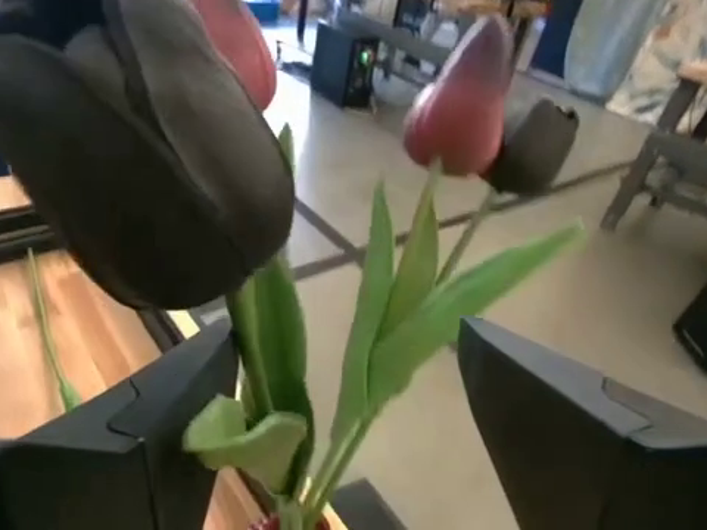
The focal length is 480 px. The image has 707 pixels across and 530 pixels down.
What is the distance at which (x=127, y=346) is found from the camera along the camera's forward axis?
414 millimetres

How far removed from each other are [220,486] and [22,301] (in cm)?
27.0

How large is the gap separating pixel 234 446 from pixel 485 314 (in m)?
1.820

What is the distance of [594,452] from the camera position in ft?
0.223

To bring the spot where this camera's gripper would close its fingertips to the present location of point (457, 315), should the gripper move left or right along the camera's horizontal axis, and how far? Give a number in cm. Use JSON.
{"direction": "right", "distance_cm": 3.1}

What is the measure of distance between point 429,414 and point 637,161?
68.91 inches

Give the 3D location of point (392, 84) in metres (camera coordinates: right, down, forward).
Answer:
(0.283, -1.341, 3.559)

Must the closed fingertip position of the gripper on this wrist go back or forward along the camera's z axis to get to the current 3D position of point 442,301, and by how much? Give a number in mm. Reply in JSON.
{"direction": "forward", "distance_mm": 49}

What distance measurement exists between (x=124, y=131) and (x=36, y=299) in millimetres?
463

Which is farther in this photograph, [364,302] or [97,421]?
[364,302]

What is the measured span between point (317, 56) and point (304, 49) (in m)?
0.762

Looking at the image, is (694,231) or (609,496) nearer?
(609,496)

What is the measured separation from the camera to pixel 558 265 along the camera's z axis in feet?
7.157

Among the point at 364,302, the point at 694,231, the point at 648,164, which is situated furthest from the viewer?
the point at 694,231

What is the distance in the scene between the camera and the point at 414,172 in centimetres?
269.3

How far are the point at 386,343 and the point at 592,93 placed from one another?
16.377 ft

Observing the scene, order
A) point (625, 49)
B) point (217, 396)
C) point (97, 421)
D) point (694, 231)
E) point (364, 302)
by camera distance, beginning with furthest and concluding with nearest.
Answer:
point (625, 49) → point (694, 231) → point (364, 302) → point (217, 396) → point (97, 421)

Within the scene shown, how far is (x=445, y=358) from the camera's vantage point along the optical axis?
162.7cm

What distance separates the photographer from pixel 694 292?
2198mm

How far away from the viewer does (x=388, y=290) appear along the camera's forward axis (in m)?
0.167

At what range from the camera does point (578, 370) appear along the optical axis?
0.269ft

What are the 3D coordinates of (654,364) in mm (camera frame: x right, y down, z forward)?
(1065, 353, 1776)

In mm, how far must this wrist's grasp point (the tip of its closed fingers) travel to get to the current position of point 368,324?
58

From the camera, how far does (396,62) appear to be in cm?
337.2

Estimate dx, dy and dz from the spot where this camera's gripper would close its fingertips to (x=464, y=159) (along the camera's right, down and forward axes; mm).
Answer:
(35, -52, 53)

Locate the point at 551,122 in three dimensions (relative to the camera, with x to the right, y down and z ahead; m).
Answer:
(0.077, -0.056, 0.191)

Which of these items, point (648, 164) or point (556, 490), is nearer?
point (556, 490)
